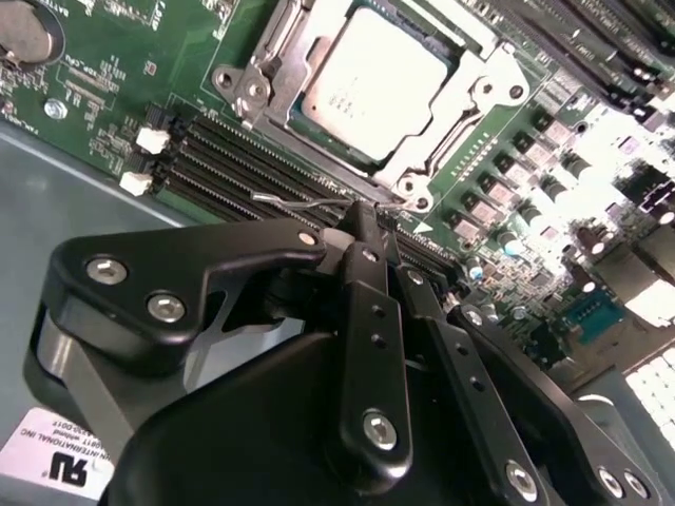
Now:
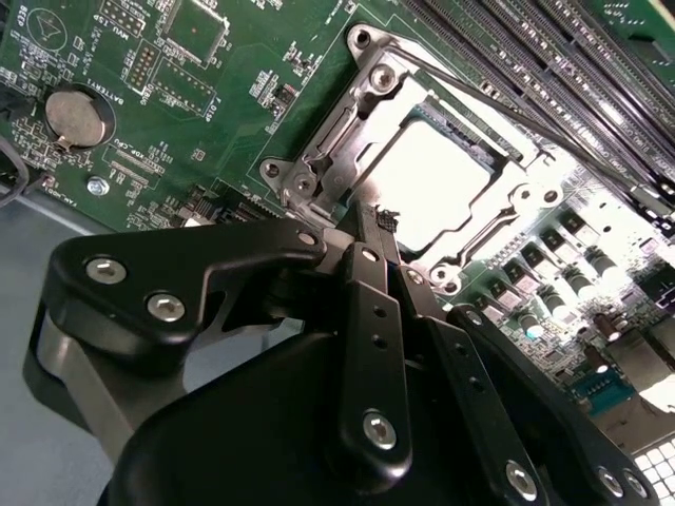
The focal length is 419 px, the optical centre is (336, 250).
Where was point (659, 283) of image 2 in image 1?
[643, 187]
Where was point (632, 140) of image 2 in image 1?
[599, 21]
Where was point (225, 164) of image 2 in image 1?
[177, 77]
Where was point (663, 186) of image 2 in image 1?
[637, 71]
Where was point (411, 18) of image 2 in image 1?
out of view
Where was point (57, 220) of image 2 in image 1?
[18, 147]
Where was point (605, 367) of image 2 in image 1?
[592, 285]
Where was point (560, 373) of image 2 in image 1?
[548, 298]
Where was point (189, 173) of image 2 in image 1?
[143, 89]
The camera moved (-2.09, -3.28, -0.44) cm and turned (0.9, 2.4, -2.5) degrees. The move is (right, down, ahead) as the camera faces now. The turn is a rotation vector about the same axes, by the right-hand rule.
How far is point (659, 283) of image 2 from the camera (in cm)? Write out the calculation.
Match in image 1: (643, 187)
Lens distortion: small
With the camera's turn undone = (643, 187) rotated by (-0.9, -2.4, 2.5) degrees = (618, 208)
Shift in y = 208 − 283 = -75 px
Pixels from centre = 208 − 250 = -42 px
Depth = (focal length × move down − pixels from centre × move ahead) ÷ shift = (419 × (-3.28) − (-42) × (-0.44)) ÷ (-75) = (-1374.32 − 18.48) ÷ (-75) = -1392.8 ÷ (-75) = 18.6 cm
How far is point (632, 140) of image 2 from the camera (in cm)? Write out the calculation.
Match in image 1: (599, 21)
Lens distortion: small
With the camera's turn undone = (599, 21) rotated by (-0.9, -2.4, 2.5) degrees = (582, 46)
Shift in y = 46 − 140 = -94 px
Pixels from centre = 46 − 250 = -204 px
Depth = (focal length × move down − pixels from centre × move ahead) ÷ shift = (419 × (-3.28) − (-204) × (-0.44)) ÷ (-94) = (-1374.32 − 89.76) ÷ (-94) = -1464.08 ÷ (-94) = 15.6 cm
